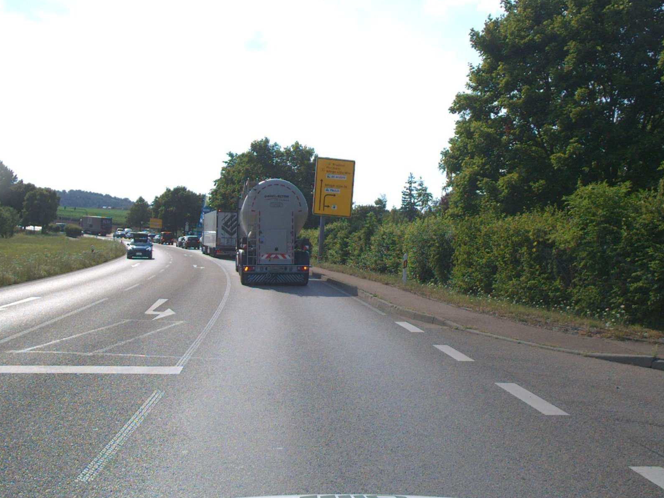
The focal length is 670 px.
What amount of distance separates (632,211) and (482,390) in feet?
24.5

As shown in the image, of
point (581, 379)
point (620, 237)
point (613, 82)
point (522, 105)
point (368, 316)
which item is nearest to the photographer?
point (581, 379)

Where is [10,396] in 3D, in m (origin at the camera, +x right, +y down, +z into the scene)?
(-3.23, 1.41, 6.72)

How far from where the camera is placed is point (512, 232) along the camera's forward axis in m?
16.6

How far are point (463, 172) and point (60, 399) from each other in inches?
774

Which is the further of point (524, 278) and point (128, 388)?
point (524, 278)

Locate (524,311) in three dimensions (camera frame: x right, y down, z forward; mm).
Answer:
(3974, 1239, 14019)

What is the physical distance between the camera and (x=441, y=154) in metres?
26.5

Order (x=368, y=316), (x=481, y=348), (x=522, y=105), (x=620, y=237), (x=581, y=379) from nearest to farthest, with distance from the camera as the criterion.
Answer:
(x=581, y=379), (x=481, y=348), (x=620, y=237), (x=368, y=316), (x=522, y=105)

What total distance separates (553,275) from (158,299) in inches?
397

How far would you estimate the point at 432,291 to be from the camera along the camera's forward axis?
758 inches

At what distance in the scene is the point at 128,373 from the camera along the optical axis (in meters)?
7.98

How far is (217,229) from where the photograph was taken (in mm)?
57140

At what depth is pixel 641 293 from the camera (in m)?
12.6

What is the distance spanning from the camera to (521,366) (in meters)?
9.07

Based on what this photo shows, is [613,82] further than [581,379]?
Yes

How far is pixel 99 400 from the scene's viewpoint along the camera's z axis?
6.57 metres

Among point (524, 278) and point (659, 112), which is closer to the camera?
point (524, 278)

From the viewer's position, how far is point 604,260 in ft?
44.5

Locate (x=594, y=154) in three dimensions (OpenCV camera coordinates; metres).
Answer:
(7.18, -2.47, 18.58)

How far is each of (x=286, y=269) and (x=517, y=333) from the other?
1328cm

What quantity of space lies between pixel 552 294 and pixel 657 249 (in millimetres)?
2563

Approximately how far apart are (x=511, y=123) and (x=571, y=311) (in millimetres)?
10176
